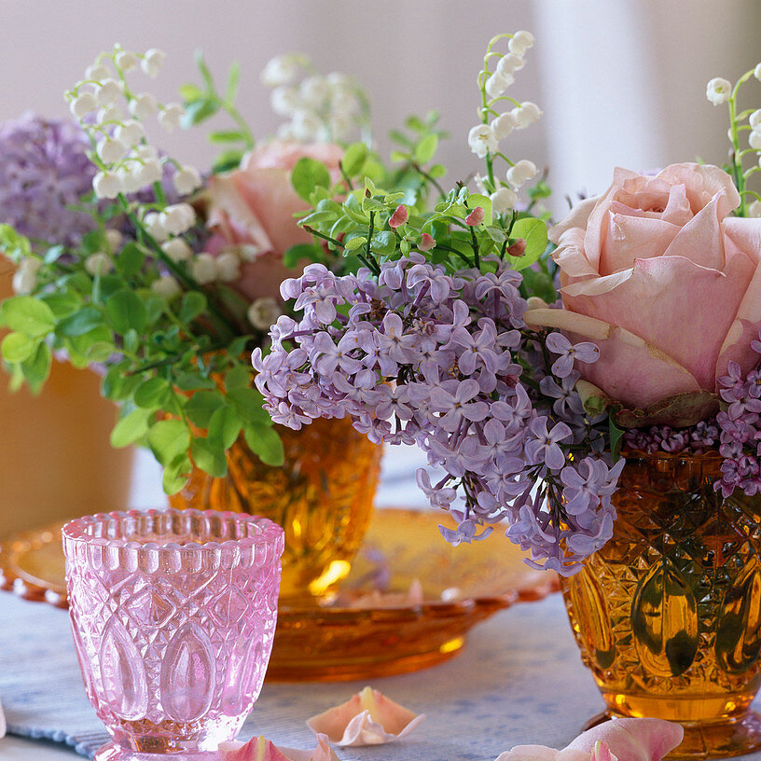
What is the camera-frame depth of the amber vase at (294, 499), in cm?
94.3
